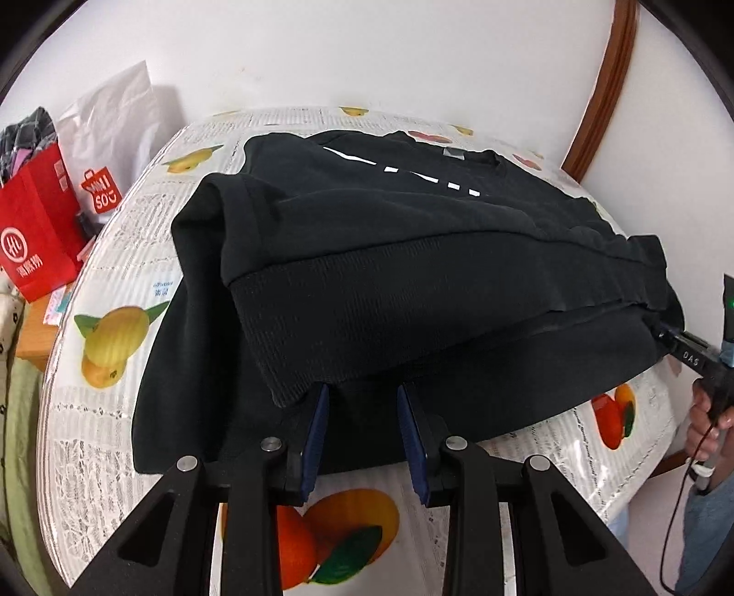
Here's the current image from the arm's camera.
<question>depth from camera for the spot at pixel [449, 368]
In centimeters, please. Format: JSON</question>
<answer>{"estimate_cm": 14.0}</answer>
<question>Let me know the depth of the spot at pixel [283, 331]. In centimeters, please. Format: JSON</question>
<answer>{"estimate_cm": 10.0}</answer>
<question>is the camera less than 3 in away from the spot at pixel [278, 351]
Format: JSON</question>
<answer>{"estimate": false}</answer>
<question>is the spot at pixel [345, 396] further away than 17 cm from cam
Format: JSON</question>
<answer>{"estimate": false}</answer>
